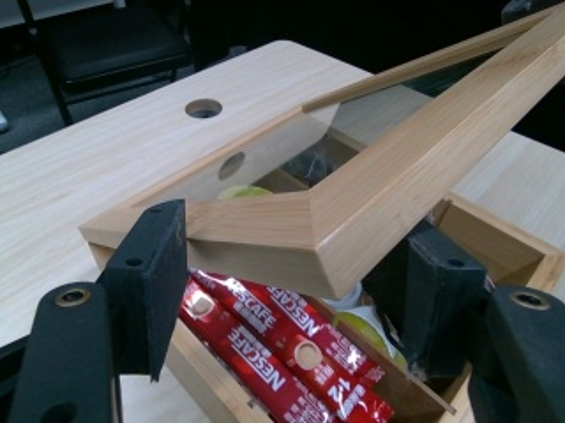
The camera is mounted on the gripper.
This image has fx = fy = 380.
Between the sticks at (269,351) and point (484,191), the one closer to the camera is the sticks at (269,351).
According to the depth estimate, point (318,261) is 3.0in from the camera.
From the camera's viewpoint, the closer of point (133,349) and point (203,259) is point (133,349).
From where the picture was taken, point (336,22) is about 53.4in away.
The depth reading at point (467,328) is 2.9in.
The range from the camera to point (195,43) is 45.8in.
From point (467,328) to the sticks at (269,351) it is 6.0in.
